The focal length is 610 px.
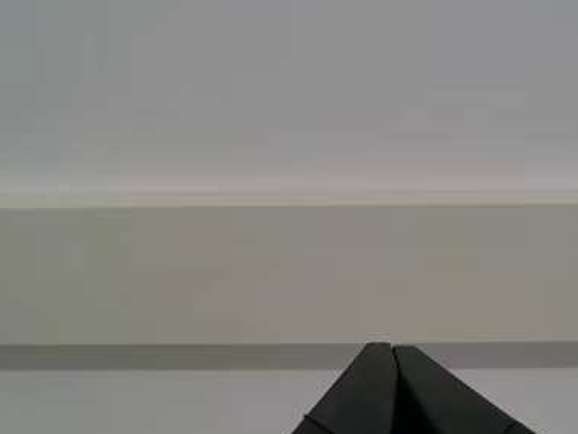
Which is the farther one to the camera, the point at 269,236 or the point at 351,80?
the point at 351,80

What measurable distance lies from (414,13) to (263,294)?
192 millimetres

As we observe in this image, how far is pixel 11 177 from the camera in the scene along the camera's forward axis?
0.392 m

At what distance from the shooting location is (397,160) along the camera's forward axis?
24.6 centimetres

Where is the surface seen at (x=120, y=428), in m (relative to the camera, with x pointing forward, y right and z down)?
(0.270, -0.075, 0.095)

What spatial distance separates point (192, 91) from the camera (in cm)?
36.7

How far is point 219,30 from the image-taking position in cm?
35.6

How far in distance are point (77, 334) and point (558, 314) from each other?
20.7 centimetres

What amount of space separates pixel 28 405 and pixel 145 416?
5.3 centimetres

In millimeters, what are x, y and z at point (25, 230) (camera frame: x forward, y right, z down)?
(382, -162, 8)

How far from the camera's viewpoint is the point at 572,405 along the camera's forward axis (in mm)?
399

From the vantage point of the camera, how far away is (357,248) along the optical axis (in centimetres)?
24.8

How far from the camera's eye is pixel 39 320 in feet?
1.289

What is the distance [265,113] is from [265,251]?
13.8 cm

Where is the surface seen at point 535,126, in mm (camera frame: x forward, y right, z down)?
(238, 99, -36)

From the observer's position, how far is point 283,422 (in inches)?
10.38

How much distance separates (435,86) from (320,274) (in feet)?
0.530

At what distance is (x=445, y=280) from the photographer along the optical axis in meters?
0.247

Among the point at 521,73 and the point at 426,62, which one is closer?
the point at 521,73

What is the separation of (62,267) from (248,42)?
17.8 centimetres

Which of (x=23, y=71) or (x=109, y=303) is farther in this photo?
(x=23, y=71)
